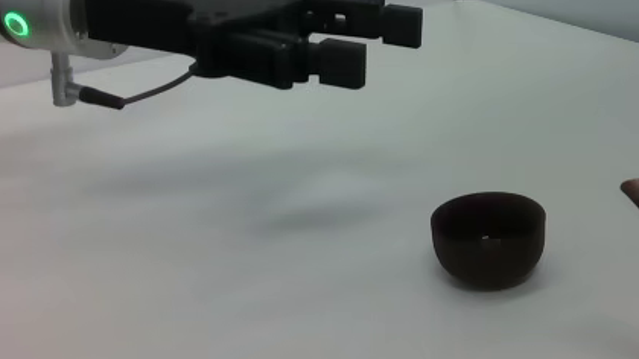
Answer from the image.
1. Does the cup at (x=489, y=239) fit in 30 millimetres of space side to side?
No.
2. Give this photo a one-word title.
Reach
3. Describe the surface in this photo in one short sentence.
It is a smooth, plain white surface with a few soft shadows.
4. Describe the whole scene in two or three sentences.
A black robotic gripper with a glowing green ring near its base extends in from the upper left over a white surface. A dark, rounded bowl or cup sits toward the lower right, and a bit of a brown object shows at the right edge.
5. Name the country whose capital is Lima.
Lima is the capital of Peru.
